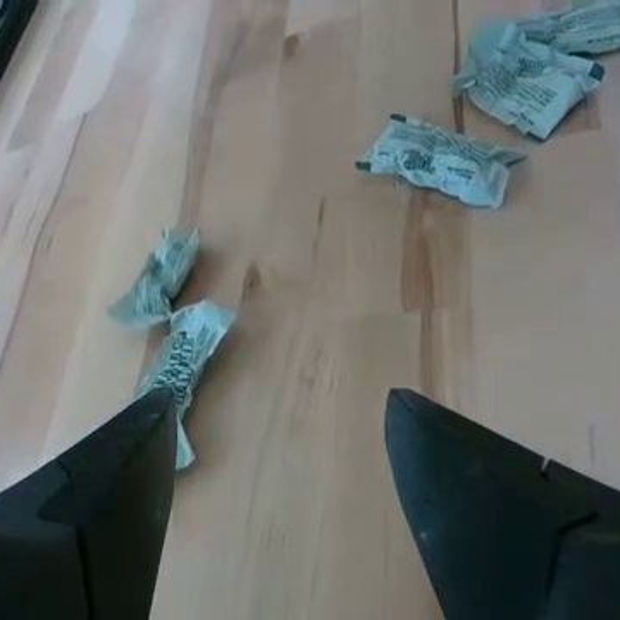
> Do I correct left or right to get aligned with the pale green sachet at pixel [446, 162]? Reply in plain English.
Horizontally, the pale green sachet at pixel [446, 162] is offset from the gripper to the right.
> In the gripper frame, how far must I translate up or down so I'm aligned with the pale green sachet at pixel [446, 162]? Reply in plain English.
In the tool frame, the up-or-down offset from the tool line to the pale green sachet at pixel [446, 162] is 3.9cm up.
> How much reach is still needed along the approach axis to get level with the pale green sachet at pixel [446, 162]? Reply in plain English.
The approach-axis offset between the TCP and the pale green sachet at pixel [446, 162] is 11.0cm.
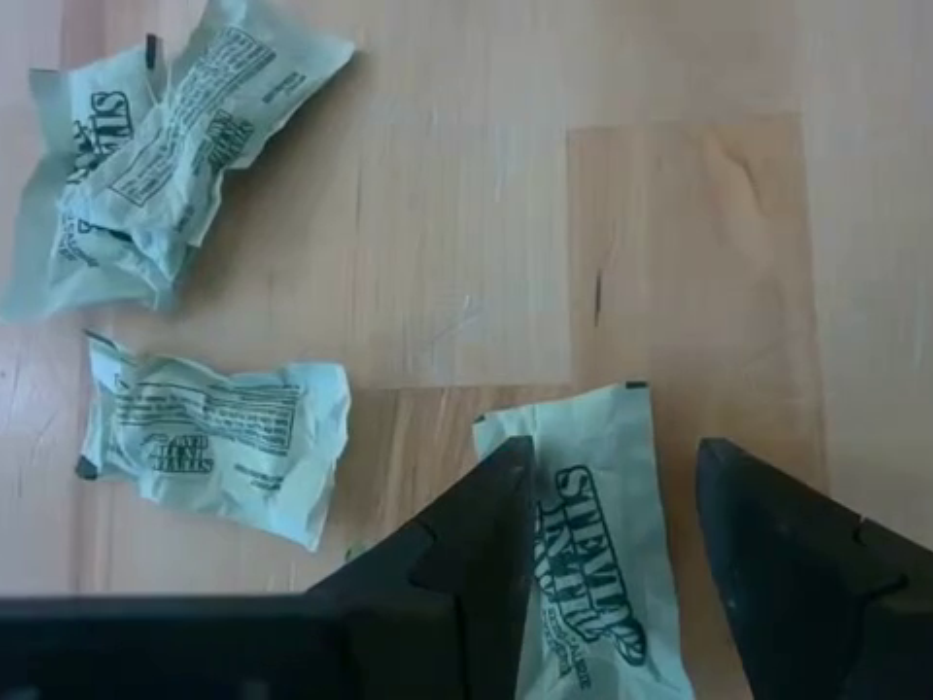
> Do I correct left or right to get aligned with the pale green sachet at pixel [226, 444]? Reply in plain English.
Horizontally, the pale green sachet at pixel [226, 444] is offset from the gripper to the left.
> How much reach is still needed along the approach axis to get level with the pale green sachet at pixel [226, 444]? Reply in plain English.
The approach-axis offset between the TCP and the pale green sachet at pixel [226, 444] is 0.6cm.
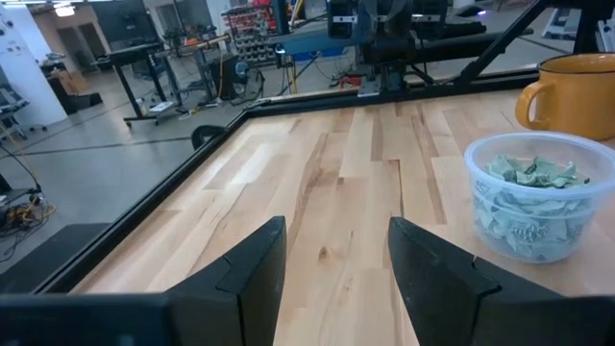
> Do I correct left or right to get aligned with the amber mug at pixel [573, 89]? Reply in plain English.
Horizontally, the amber mug at pixel [573, 89] is offset from the gripper to the right.
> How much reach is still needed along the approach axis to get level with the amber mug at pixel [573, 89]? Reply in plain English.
The approach-axis offset between the TCP and the amber mug at pixel [573, 89] is 27.0cm.
